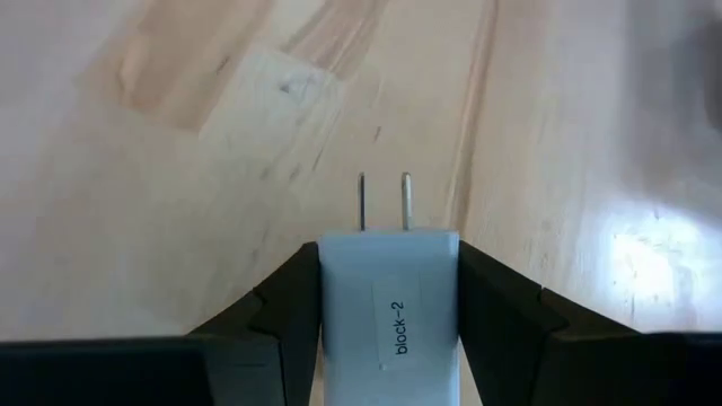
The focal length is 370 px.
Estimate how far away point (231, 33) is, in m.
0.144
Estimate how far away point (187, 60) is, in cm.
13.5
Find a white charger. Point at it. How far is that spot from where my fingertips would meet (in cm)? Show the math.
Where the fingertips would meet: at (394, 262), depth ≈ 10.9 cm
White charger: at (387, 270), depth ≈ 8.9 cm
Forward = object depth - fingertip depth = 8.9 - 10.9 = -2.0 cm
Right of the fingertips ≈ -0.4 cm
Down from the fingertips ≈ -0.1 cm
Total distance = √(forward² + right² + down²) = √((-2.0)² + (-0.4)² + (-0.1)²) = 2.0 cm
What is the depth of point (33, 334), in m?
0.096
